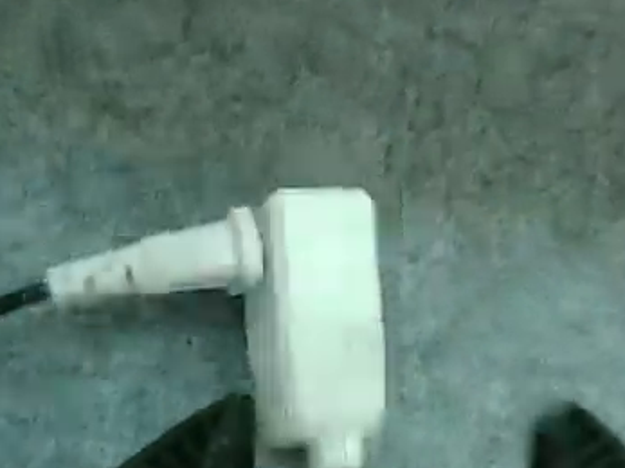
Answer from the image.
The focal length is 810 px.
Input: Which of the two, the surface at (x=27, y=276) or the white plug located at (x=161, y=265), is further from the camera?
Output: The surface at (x=27, y=276) is deeper.
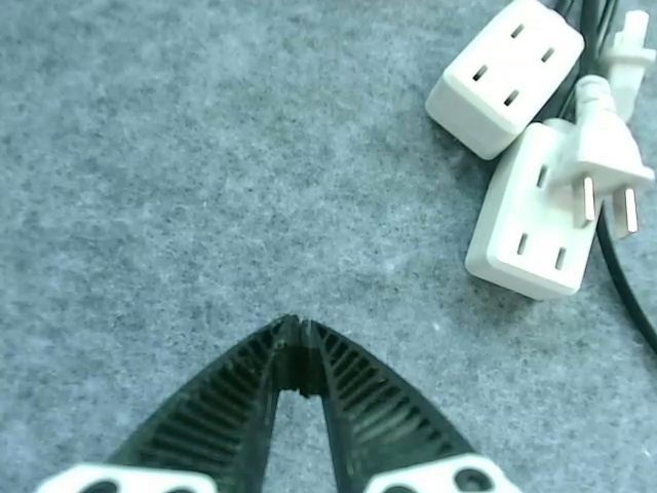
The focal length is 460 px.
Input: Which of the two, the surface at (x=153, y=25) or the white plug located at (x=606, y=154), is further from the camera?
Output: The surface at (x=153, y=25) is deeper.
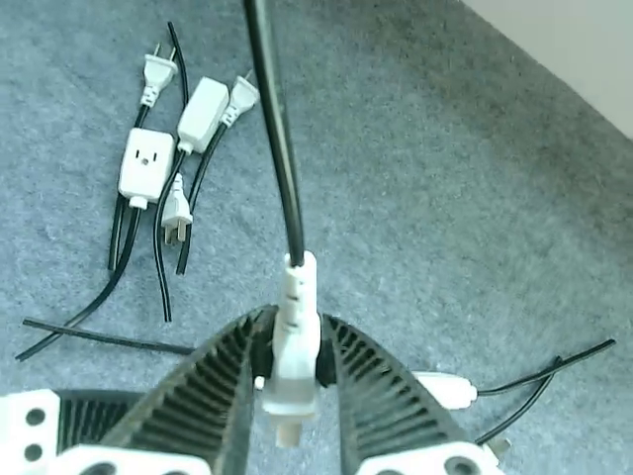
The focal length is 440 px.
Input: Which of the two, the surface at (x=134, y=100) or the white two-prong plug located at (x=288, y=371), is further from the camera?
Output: The surface at (x=134, y=100) is deeper.
